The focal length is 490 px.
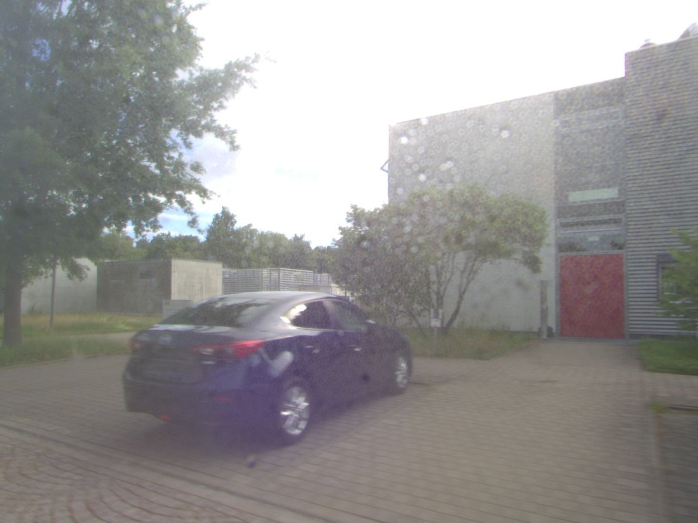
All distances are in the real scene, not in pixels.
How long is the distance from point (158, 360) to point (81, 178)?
22.8 feet

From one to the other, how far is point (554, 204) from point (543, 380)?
33.0 ft

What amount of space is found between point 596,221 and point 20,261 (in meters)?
16.2

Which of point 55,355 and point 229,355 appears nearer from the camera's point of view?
point 229,355

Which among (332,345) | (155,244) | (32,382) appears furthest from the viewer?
(155,244)

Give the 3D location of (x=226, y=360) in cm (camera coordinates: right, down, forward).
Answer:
(-107, 83, 420)

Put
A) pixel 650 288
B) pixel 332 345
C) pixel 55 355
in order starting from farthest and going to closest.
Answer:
1. pixel 650 288
2. pixel 55 355
3. pixel 332 345

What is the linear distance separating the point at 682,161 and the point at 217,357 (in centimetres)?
1570

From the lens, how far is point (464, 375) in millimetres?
8436

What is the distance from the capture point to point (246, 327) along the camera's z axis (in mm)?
4481

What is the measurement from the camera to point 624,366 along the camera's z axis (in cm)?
954

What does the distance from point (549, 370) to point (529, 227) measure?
3282 millimetres

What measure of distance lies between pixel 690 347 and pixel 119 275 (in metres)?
35.0

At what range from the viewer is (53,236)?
12178mm

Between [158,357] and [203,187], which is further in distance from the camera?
[203,187]

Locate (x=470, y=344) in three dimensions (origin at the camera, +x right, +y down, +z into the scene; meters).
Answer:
(2.77, 1.84, 11.30)

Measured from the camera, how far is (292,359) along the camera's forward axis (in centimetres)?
455

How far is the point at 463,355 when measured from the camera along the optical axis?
10880mm

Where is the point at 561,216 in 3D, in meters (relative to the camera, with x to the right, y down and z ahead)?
(6.92, -1.39, 16.48)

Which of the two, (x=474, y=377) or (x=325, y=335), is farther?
(x=474, y=377)

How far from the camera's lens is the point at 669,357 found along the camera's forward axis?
31.9 feet

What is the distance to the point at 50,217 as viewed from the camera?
1294cm

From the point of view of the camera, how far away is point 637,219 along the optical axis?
50.5ft
